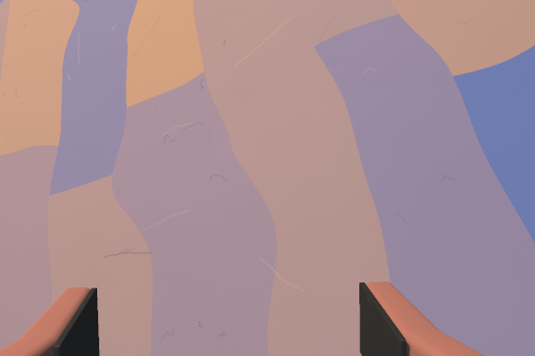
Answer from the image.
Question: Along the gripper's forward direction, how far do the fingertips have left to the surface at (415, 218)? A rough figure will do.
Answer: About 6cm.

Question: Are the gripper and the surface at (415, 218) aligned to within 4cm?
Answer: No.

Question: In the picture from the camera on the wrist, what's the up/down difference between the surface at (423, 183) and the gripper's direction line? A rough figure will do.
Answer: Up: 2cm.

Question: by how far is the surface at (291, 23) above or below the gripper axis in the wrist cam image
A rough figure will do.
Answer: Up: 9cm.

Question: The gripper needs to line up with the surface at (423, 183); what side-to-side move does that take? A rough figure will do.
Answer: Right: 8cm.

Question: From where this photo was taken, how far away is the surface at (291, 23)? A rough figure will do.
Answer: About 27cm.

